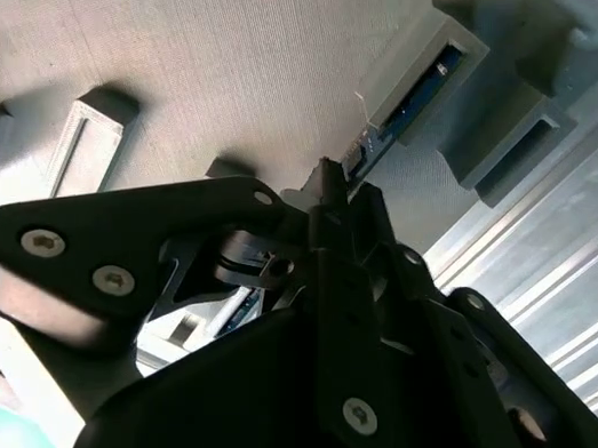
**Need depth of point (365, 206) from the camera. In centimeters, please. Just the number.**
14.5

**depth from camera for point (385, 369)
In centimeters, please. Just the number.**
7.7

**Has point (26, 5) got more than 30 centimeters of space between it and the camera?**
No

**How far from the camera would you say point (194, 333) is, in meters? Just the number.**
0.224

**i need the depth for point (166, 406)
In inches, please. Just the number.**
2.4

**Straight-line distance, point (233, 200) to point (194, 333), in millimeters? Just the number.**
132

